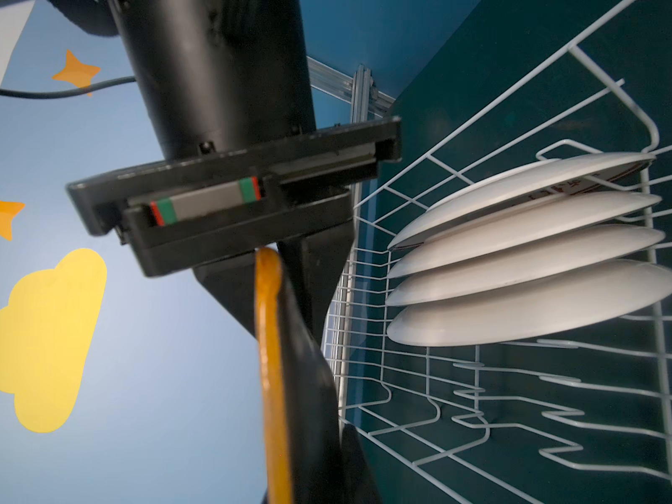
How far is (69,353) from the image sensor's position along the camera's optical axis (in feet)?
1.234

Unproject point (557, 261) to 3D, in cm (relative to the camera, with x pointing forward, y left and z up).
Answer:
(16.1, -11.8, -0.6)

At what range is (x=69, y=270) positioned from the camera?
400mm

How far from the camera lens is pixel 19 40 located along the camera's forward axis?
45.0cm

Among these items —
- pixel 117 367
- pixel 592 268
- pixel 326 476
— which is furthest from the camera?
pixel 117 367

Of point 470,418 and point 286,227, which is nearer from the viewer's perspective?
point 286,227

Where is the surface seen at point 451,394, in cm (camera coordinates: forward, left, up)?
(37.4, -15.4, -17.9)

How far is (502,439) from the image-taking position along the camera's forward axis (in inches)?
12.06

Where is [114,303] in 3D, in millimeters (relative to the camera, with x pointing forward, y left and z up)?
(416, 351, -75)

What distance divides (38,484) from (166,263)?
1.719 feet

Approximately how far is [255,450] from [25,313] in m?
0.403

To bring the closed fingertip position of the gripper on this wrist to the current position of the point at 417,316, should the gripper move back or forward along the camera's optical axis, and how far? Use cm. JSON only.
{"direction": "forward", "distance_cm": 12.1}

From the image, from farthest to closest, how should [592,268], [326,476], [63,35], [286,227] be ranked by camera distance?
[63,35] → [592,268] → [286,227] → [326,476]

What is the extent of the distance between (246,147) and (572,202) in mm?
179

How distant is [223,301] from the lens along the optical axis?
0.104 metres

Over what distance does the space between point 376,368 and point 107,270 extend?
48.5 centimetres

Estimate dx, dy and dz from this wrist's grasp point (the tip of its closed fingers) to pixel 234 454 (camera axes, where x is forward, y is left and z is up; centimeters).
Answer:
(35.5, 16.7, -26.4)

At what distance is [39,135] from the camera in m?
0.427

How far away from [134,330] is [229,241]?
45.6 centimetres

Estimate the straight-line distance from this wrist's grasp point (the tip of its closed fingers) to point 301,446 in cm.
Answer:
3.4

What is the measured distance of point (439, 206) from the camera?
227 millimetres

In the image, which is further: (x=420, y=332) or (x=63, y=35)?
(x=63, y=35)

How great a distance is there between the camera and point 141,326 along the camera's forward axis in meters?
0.425

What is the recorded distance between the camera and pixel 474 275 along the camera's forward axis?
183 mm

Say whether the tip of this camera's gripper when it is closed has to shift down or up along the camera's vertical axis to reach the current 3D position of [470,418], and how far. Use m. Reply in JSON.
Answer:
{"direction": "down", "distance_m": 0.133}

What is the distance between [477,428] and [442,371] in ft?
0.253

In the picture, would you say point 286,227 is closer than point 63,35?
Yes
